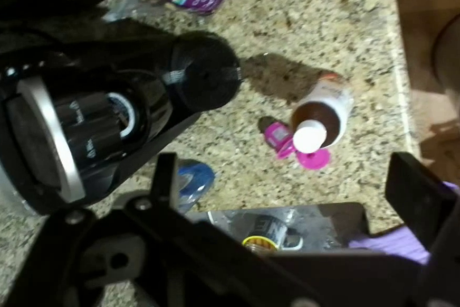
With the gripper opened to 2 inches, will the lid seen at x=309, y=136 fit between the fingers?
yes

